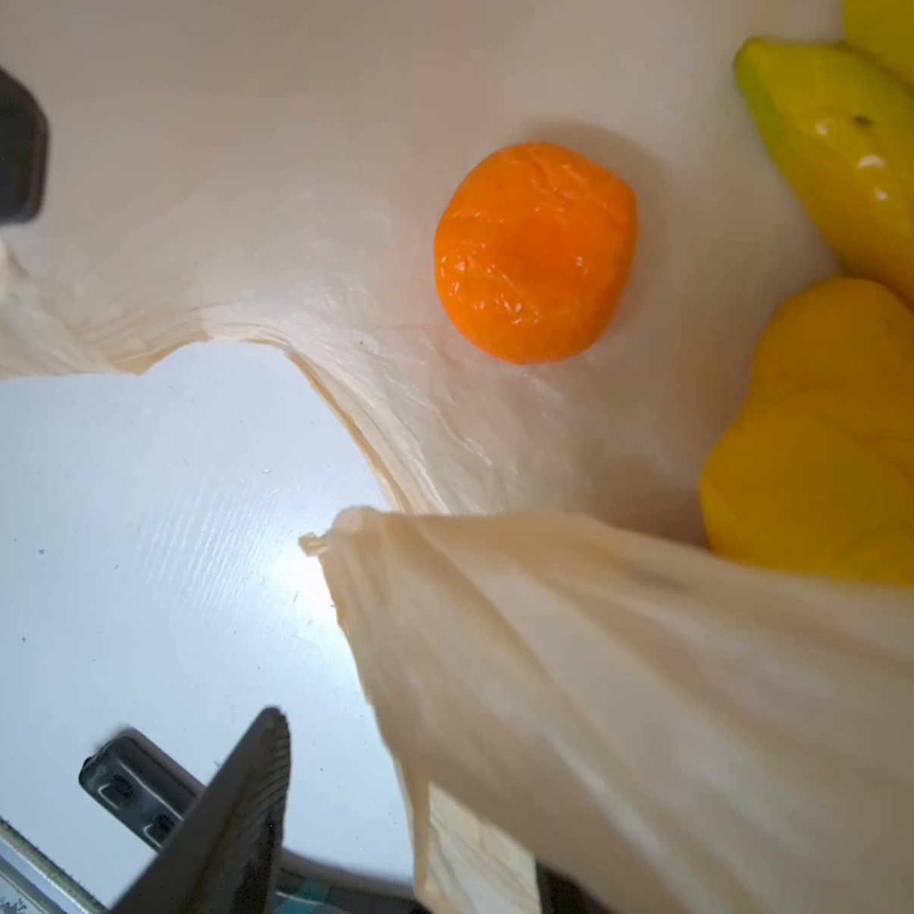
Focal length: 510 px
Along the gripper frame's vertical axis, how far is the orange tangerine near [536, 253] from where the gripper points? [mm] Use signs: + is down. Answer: -69
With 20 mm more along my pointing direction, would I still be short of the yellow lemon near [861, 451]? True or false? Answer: true
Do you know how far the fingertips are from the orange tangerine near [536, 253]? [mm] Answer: 120
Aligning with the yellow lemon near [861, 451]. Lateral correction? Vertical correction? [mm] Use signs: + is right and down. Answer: (+101, -37)
